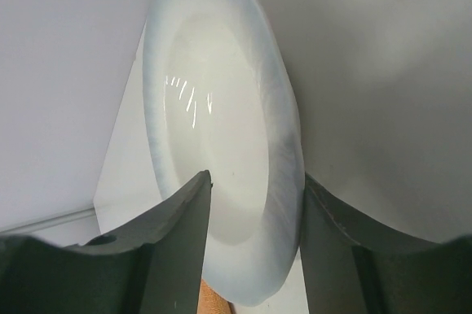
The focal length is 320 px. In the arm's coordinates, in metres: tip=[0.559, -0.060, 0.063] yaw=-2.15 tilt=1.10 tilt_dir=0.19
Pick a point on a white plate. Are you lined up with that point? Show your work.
White plate: pixel (222, 115)
Where the gripper would land if it went straight down: (317, 162)
Gap right in the picture ~ -0.081 m
Gap up in the picture ~ 0.019 m
Picture right, in the arm's axes = (cos(yaw), sin(yaw)) = (cos(-2.15), sin(-2.15)) = (-0.547, -0.837)
Picture up, in the arm's axes = (-sin(yaw), cos(yaw)) = (0.837, -0.547)
Move = gap right * picture right + gap up * picture up = -0.081 * (-0.547, -0.837) + 0.019 * (0.837, -0.547) = (0.060, 0.057) m
Goal = tip + move = (0.559, -0.060) + (0.060, 0.057) = (0.619, -0.003) m
Distance to move = sqrt(0.060**2 + 0.057**2) = 0.083 m
Lined up (within 0.02 m)? 0.083 >= 0.02, so no
